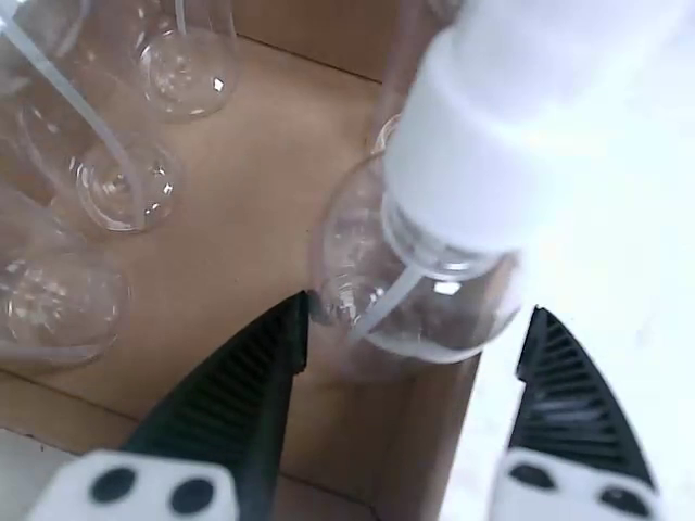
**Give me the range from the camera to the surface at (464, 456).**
Somewhere near 163 millimetres.

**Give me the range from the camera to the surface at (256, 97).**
Somewhere near 197 millimetres.

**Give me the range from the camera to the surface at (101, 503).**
Somewhere near 69 millimetres.

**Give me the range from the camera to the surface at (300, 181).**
Somewhere near 188 millimetres.

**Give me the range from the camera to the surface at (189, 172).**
Somewhere near 185 millimetres.

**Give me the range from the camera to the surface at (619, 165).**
Somewhere near 205 millimetres.

